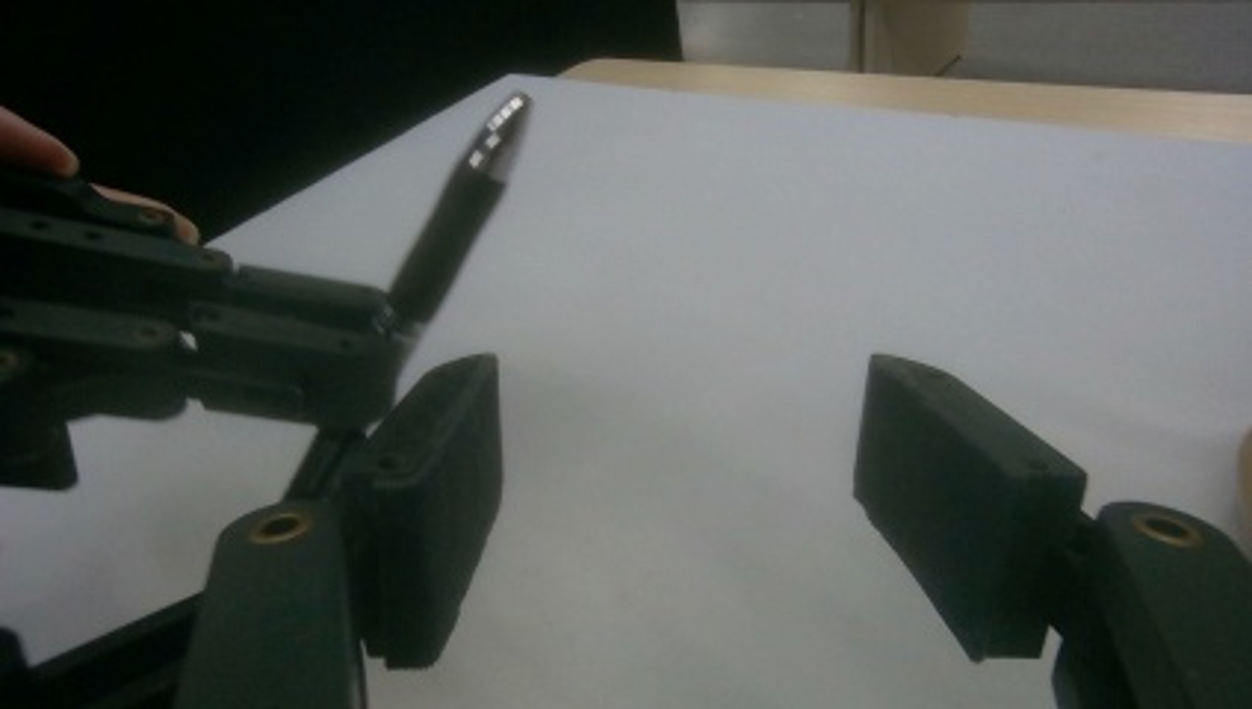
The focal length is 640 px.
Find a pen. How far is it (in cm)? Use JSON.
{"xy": [456, 214], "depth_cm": 13.7}
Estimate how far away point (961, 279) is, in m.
0.255
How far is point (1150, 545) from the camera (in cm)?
6.1
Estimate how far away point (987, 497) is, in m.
0.071
